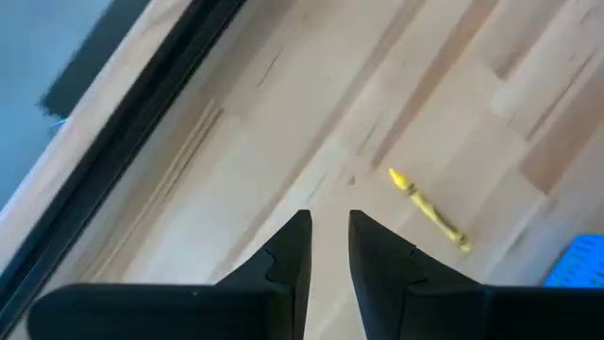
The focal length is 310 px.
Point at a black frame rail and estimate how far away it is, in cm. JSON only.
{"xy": [187, 43], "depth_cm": 18.3}
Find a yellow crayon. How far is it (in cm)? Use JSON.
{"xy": [401, 180], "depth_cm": 22.2}
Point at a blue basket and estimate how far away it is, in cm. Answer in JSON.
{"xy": [578, 272], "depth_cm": 23.5}
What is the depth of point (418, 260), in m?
0.068
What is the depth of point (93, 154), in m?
0.181
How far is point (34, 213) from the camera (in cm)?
18.0
